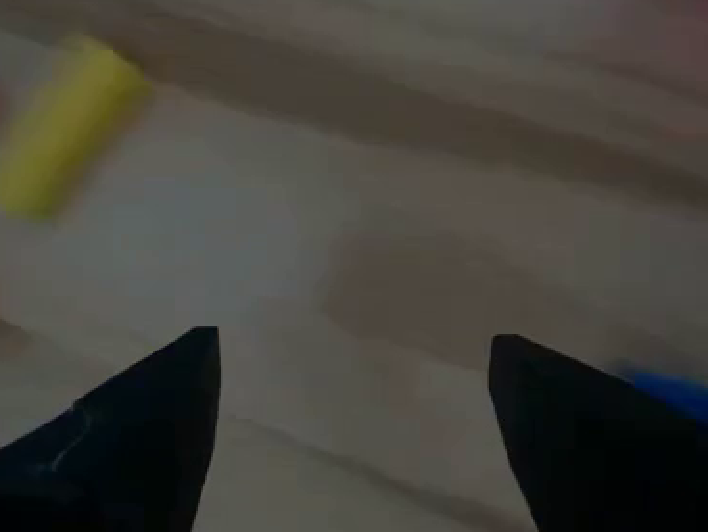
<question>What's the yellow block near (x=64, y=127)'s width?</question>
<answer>1.2 inches</answer>
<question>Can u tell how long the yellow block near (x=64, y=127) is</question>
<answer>2.8 inches</answer>
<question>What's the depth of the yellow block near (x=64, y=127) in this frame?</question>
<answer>9.3 inches</answer>
